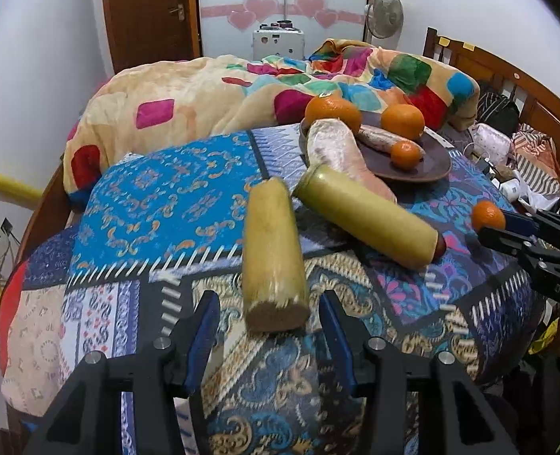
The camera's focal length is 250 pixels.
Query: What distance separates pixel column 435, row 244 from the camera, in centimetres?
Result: 14.2 centimetres.
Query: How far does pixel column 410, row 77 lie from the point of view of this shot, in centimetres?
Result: 59.2 centimetres.
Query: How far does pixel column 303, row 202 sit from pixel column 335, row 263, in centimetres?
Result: 4.9 centimetres.
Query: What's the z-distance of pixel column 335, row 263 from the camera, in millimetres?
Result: 169 millimetres.
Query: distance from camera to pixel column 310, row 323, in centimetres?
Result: 13.8 centimetres.
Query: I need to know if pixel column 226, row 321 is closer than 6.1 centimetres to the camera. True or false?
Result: False.
